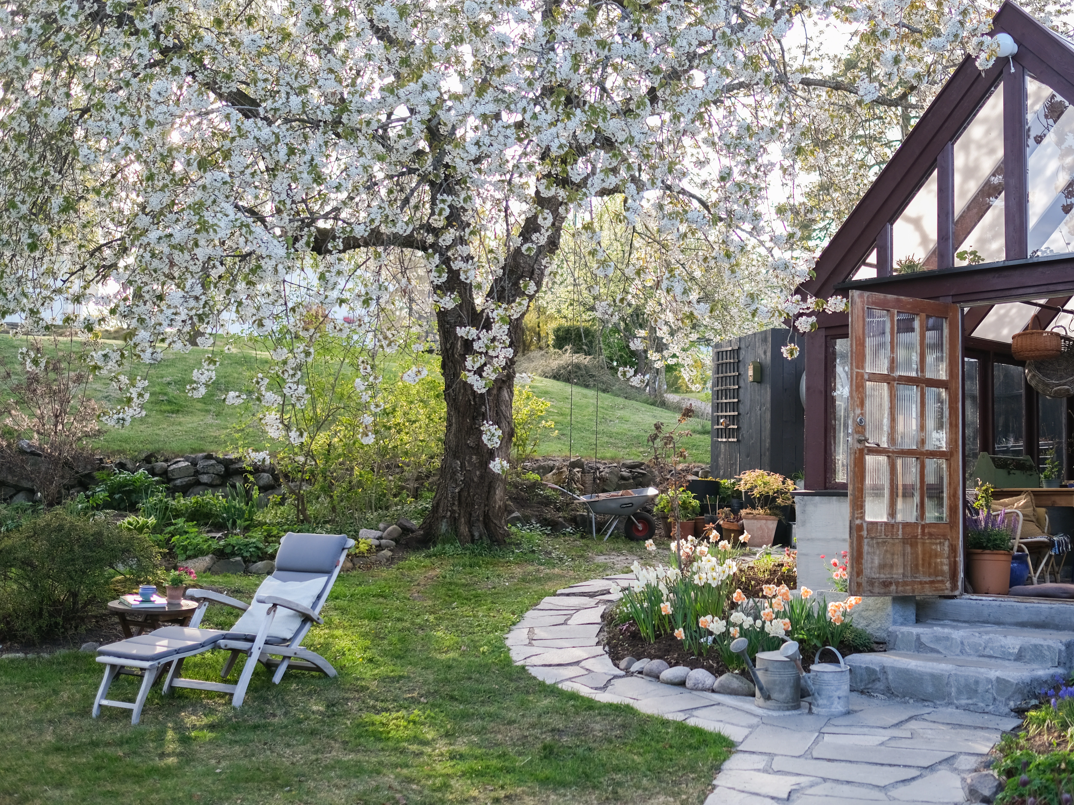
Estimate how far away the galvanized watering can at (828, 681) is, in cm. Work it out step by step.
Endpoints: (829, 646), (828, 716)
True size ≈ 35.7 cm
Size in the image = √((829 − 828)² + (716 − 646)²) = 70 px
Focal length ≈ 1000 px
Distance from the camera = focal length × true size ÷ size in the image = 1000 × 35.7 ÷ 70 = 510.0 cm
